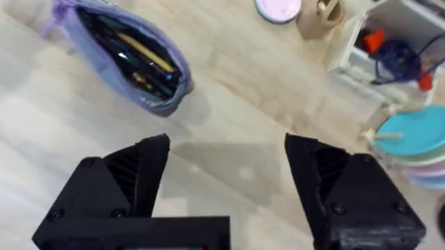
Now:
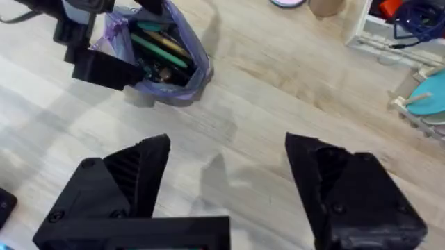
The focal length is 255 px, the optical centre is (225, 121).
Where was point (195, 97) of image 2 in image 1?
[167, 109]
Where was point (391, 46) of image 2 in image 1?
[371, 82]
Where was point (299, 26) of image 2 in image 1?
[284, 45]
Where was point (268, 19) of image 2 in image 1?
[254, 31]
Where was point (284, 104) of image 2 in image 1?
[262, 126]
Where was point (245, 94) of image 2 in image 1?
[223, 111]
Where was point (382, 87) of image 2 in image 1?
[355, 117]
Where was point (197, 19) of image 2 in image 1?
[176, 19]
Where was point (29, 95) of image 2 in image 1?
out of view
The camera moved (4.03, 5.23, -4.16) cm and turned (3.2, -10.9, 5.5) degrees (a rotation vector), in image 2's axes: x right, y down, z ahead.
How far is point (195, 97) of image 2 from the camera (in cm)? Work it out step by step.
Match in image 1: (167, 109)
Lens distortion: small
Corrected for the turn = (167, 109) rotated by (-3.2, 10.9, -5.5) degrees = (216, 127)
Parallax in y = 127 - 97 = 30 px
Pixels from centre = 127 - 121 = 6 px
Depth = (focal length * move down - pixels from centre * move ahead) / parallax = (255 * 5.23 - 6 * (-4.16)) / 30 = (1333.65 - (-24.96)) / 30 = 1358.61 / 30 = 45.3 cm
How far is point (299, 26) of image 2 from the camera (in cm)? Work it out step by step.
Match in image 1: (284, 45)
Lens distortion: small
Corrected for the turn = (284, 45) rotated by (-3.2, 10.9, -5.5) degrees = (329, 48)
Parallax in x = 329 - 299 = 30 px
Pixels from centre = 329 - 225 = 104 px
Depth = (focal length * move right - pixels from centre * move ahead) / parallax = (255 * 4.03 - 104 * (-4.16)) / 30 = (1027.65 - (-432.64)) / 30 = 1460.29 / 30 = 48.7 cm
